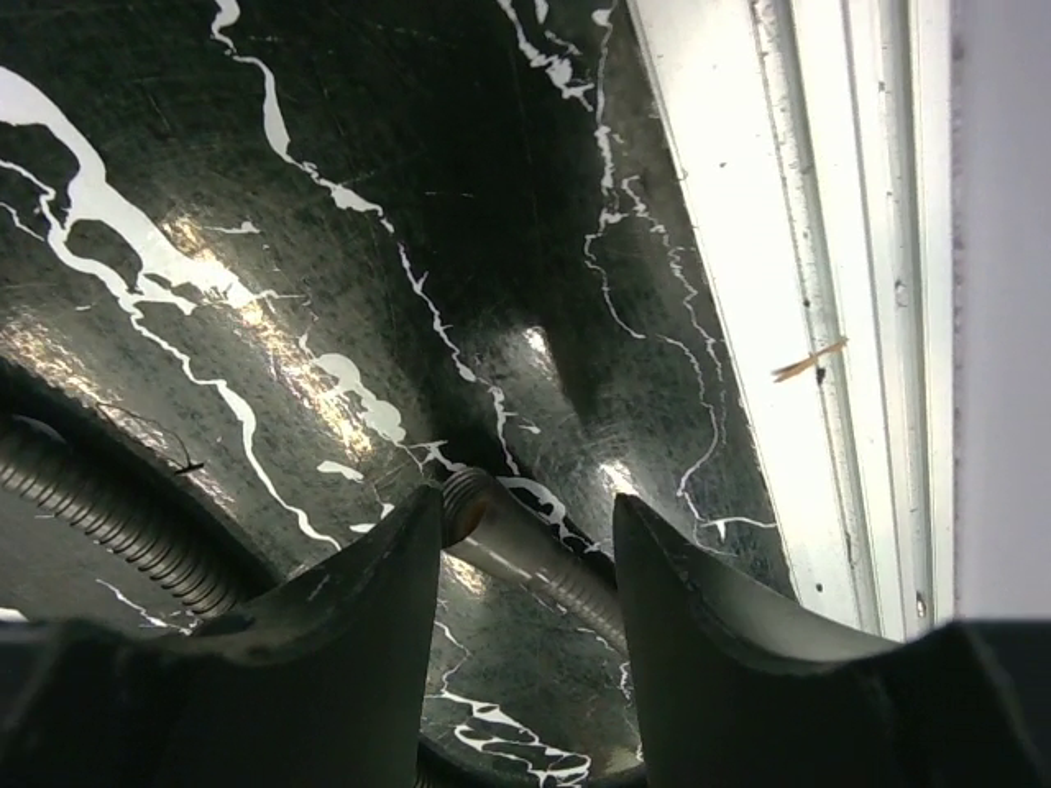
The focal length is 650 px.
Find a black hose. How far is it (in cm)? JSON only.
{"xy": [110, 509], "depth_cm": 14.6}
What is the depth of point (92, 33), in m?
0.098
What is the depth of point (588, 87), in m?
0.112
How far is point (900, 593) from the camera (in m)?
0.230
